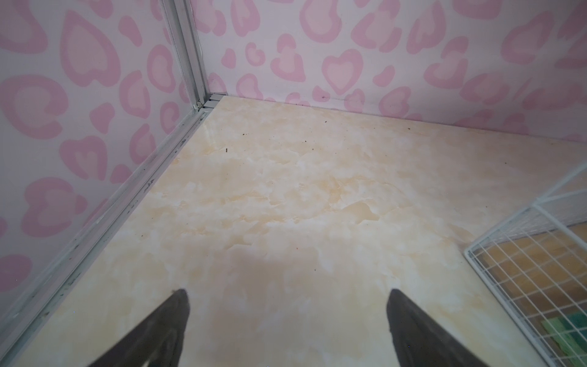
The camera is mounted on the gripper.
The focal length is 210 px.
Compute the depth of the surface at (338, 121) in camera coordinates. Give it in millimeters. 375mm
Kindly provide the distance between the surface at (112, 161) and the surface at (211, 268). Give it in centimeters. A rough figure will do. 23cm
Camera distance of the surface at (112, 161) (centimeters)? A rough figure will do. 30cm
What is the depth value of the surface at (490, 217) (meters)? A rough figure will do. 0.25m
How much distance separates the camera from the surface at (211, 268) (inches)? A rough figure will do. 8in
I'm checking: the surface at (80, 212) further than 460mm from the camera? No
